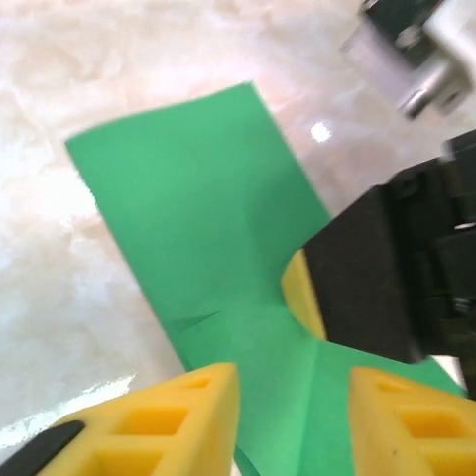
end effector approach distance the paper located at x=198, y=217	3.8 inches.
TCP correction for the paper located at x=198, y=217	Left 1.7 inches, up 0.1 inches.
